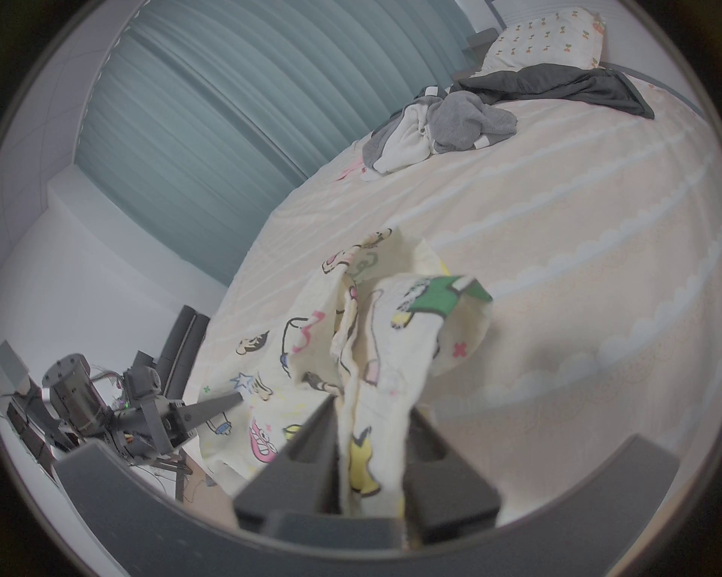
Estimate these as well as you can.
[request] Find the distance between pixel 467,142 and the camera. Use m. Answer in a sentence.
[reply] The picture puts pixel 467,142 at a depth of 0.25 m.
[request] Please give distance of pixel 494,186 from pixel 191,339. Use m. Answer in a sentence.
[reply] The 3D distance between pixel 494,186 and pixel 191,339 comes to 2.36 m.
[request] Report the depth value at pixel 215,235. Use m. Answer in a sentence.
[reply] Pixel 215,235 sits 1.62 m from the camera.
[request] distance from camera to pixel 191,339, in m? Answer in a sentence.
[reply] The z-distance from the camera to pixel 191,339 is 1.52 m.
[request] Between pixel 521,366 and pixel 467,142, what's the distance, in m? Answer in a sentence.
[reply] The direct distance between pixel 521,366 and pixel 467,142 works out to 0.34 m.
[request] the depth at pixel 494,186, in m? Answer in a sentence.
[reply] Looking through the camera, pixel 494,186 is about 0.18 m away.
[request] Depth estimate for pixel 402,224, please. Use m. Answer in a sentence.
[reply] The depth of pixel 402,224 is 0.25 m.
